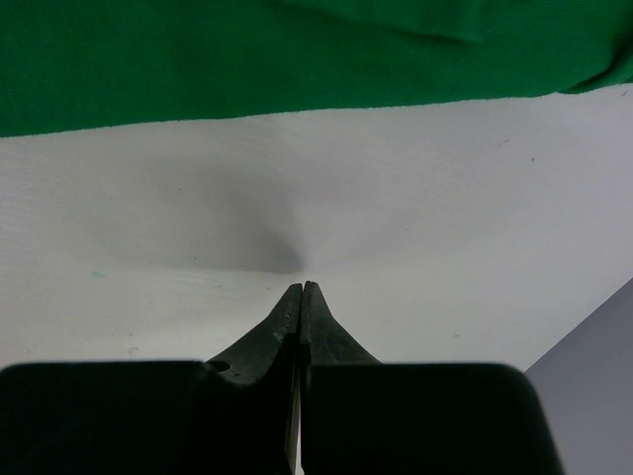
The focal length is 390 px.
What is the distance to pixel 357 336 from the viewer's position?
0.204 metres

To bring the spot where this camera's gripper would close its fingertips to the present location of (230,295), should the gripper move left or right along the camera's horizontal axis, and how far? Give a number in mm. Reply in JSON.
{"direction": "left", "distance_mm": 30}

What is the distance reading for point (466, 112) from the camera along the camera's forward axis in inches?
5.20

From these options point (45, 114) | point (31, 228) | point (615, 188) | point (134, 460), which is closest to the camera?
point (134, 460)

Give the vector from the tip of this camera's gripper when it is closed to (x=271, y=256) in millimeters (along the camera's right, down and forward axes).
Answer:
(-13, -13, 0)

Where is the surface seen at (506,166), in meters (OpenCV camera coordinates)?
(0.075, -0.029, 0.155)

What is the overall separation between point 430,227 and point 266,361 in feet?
0.359

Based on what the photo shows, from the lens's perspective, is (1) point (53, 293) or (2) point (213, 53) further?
(1) point (53, 293)

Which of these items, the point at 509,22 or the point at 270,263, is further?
the point at 270,263

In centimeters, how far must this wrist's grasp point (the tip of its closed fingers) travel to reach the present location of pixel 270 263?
1.7

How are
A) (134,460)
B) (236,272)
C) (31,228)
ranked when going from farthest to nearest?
(236,272)
(31,228)
(134,460)

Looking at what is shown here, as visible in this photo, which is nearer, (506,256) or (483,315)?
(506,256)

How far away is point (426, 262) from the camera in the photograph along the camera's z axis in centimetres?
18.1

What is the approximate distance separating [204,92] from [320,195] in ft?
0.177

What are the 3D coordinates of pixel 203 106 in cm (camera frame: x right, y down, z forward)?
(-2.9, -3.4, 9.9)

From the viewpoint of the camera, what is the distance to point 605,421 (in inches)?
11.60

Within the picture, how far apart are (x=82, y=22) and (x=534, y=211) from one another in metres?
0.182

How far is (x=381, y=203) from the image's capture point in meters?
0.148

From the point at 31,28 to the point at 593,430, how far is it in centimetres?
40.0

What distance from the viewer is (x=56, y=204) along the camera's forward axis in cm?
11.0

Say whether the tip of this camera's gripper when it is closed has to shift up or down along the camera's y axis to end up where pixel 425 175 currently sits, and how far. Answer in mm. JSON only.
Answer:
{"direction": "up", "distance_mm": 43}

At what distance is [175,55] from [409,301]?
0.152 meters

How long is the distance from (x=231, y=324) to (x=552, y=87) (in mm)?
143

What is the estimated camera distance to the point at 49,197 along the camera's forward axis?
0.355ft

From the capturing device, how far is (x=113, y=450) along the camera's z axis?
0.097 ft

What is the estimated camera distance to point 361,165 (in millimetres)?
134

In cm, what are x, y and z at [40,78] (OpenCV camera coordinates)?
(-6.1, -3.5, 8.5)
